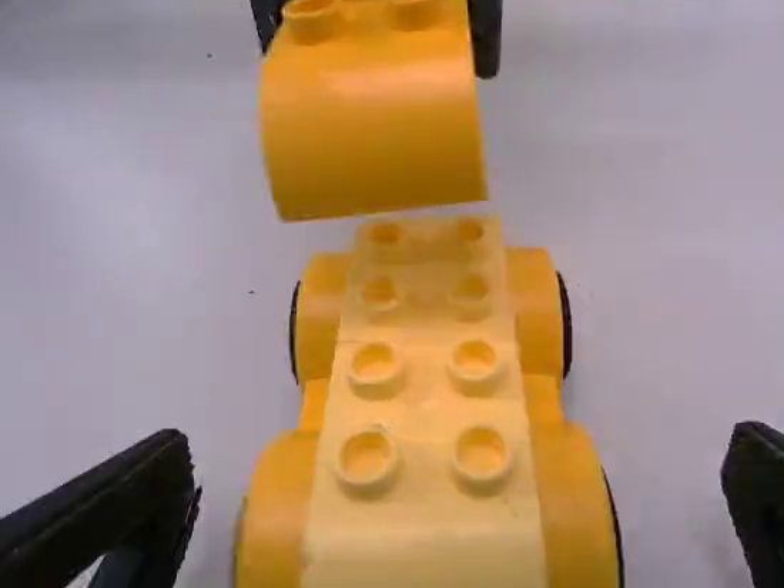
hand lateral shift for the curved yellow block at (x=368, y=107): 13 millimeters left
Wrist image vertical direction from the tool axis for the curved yellow block at (x=368, y=107): up
the wheel at (x=292, y=318) distance (gripper tips): 52 millimeters
forward reach from the jaw tips to the curved yellow block at (x=368, y=107): 7 millimeters
